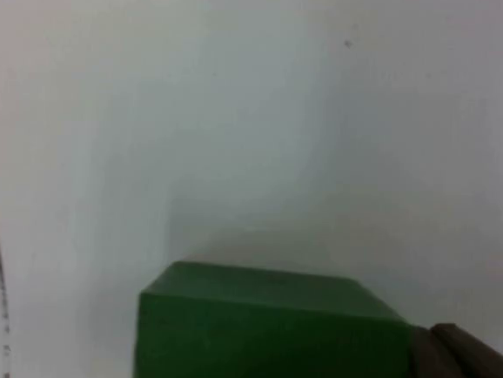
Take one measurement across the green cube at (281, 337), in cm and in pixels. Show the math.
Real size ~ 5.1 cm
Edge pixels: (137, 337), (409, 337)
Size in pixels = 409 - 137 = 272 px
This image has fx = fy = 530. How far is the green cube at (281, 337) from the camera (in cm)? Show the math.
Depth = focal length * real size / size in pixels = 530 * 5.1 / 272 = 9.9 cm
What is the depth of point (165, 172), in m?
0.151
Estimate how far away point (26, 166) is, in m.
0.154
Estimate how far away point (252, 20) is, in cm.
15.0
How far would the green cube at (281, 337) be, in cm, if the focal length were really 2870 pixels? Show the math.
Depth = focal length * real size / size in pixels = 2870 * 5.1 / 272 = 53.8 cm
